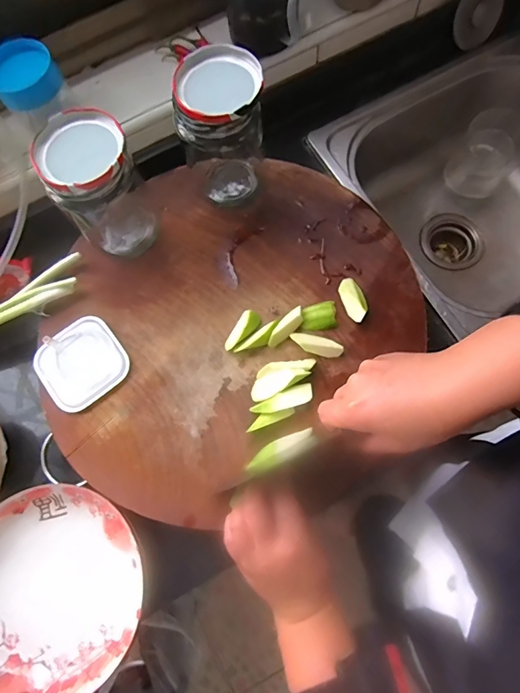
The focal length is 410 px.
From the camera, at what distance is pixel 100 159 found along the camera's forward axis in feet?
1.218

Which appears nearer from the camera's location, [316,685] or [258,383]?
[316,685]

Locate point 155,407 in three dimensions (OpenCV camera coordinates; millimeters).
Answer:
(-114, 67, 444)

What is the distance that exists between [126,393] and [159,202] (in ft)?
0.803

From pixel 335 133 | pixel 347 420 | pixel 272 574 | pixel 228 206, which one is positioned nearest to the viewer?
pixel 347 420

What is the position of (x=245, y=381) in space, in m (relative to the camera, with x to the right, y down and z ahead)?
(-0.016, 0.039, 0.446)

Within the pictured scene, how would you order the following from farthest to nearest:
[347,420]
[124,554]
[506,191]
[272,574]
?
[506,191] > [124,554] > [272,574] > [347,420]

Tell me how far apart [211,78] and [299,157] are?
1.045 feet

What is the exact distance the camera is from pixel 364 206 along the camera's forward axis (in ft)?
1.641

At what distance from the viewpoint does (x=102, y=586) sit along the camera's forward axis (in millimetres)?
436

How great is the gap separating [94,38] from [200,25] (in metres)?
0.145

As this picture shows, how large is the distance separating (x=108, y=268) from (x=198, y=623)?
1261mm

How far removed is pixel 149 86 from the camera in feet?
1.764

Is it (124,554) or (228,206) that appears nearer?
(124,554)

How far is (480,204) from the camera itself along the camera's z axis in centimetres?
77.0

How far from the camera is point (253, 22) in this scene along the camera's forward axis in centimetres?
50.3

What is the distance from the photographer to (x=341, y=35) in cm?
56.1

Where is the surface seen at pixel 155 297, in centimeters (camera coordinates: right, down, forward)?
(-12.4, -5.8, 48.1)

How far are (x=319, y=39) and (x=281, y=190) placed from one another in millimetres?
224

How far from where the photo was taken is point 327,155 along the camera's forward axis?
1.911ft

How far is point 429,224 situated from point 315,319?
1.511 feet

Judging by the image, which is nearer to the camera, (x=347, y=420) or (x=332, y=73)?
(x=347, y=420)

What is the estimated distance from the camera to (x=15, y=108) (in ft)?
1.504
